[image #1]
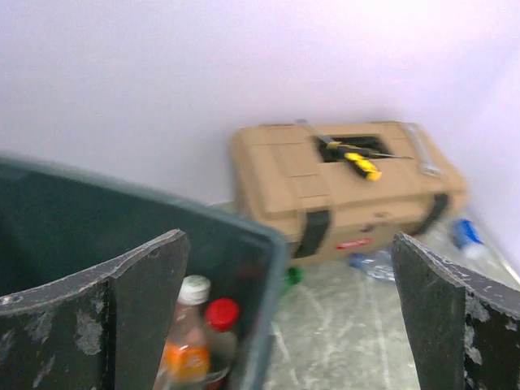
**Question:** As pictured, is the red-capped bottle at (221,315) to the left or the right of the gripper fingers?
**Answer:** Left.

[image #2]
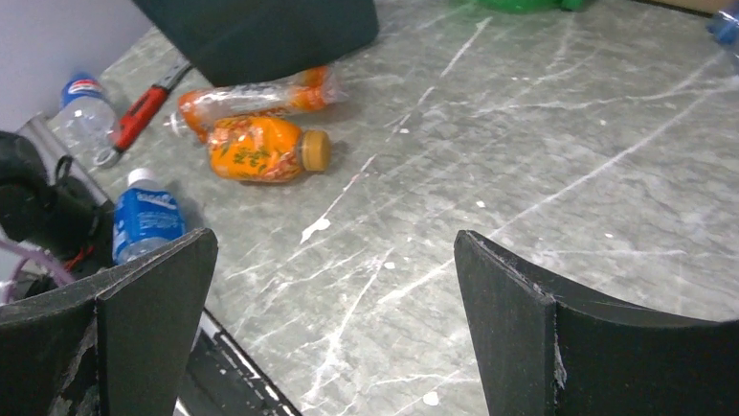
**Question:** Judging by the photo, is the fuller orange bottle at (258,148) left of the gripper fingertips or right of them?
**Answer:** Left.

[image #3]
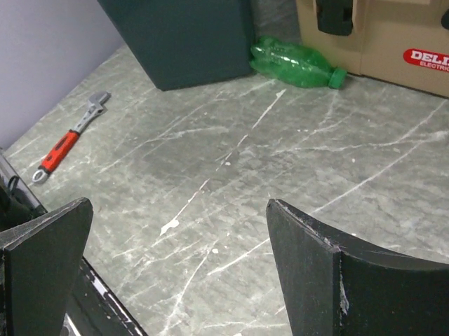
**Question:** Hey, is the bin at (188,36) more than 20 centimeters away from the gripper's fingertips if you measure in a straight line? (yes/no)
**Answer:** Yes.

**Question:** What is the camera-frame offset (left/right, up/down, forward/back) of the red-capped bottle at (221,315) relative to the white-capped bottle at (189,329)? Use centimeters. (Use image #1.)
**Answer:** Right: 3.4 centimeters, up: 1.5 centimeters, forward: 0.2 centimeters.

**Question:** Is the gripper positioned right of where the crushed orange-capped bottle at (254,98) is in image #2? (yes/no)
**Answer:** Yes.

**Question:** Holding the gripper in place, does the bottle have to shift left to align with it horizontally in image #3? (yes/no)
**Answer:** Yes.

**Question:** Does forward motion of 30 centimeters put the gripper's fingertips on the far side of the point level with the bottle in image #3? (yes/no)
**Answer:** No.

